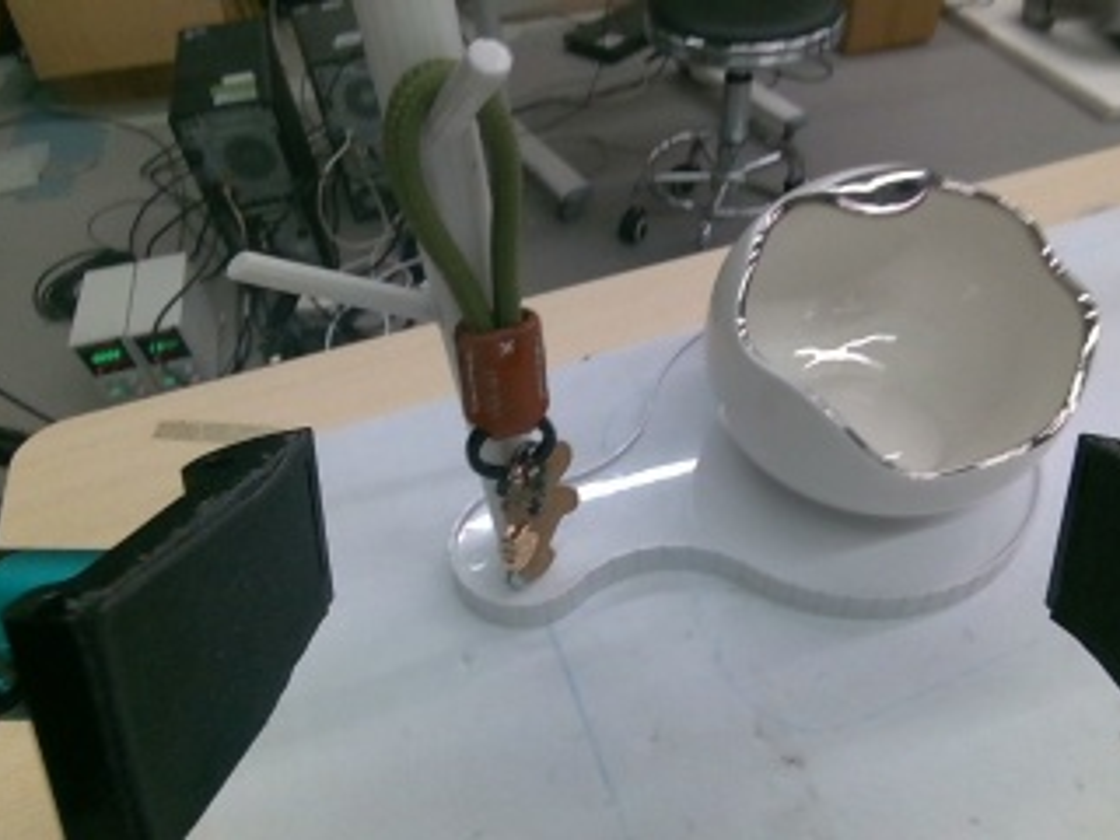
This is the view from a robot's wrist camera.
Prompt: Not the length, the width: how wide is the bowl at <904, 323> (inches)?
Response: It's about 5.1 in across.

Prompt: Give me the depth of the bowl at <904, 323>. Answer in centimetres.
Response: It's roughly 32.4 cm from the lens.

